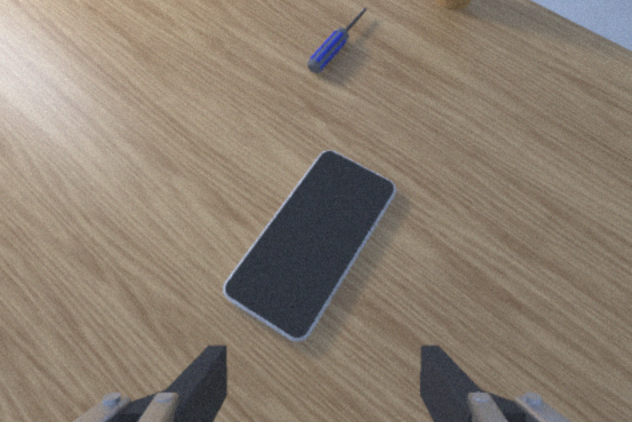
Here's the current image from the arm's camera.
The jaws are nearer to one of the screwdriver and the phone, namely the phone.
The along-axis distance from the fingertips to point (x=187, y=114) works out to 20 centimeters.
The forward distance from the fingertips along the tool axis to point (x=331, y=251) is 13 centimeters.
